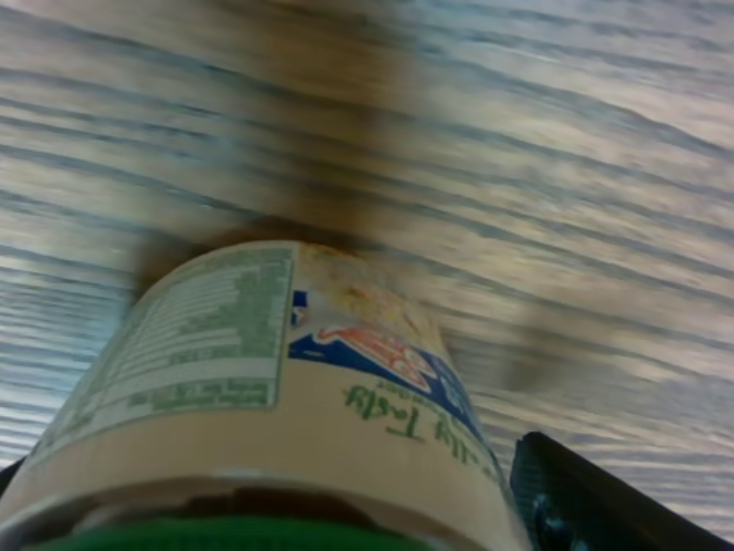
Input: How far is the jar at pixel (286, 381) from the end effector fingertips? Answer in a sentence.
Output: The straight-line distance between the gripper tips and the jar at pixel (286, 381) is 4.2 cm.
